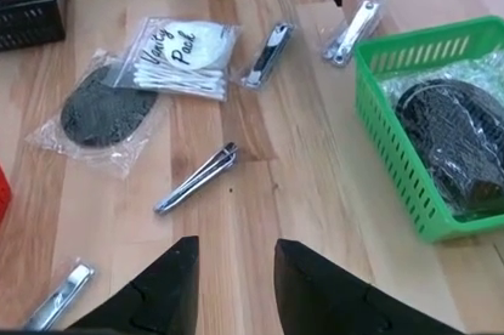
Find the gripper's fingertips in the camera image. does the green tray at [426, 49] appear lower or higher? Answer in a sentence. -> In the camera image, the green tray at [426, 49] appears higher than the gripper's fingertips.
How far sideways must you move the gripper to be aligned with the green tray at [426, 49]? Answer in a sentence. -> Compared with the fingertips, the green tray sits off to the side by 15.9 centimeters to the right.
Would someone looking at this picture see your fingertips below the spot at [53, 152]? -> Yes.
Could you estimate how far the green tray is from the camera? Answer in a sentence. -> The green tray has a depth from the camera of 29.3 centimeters.
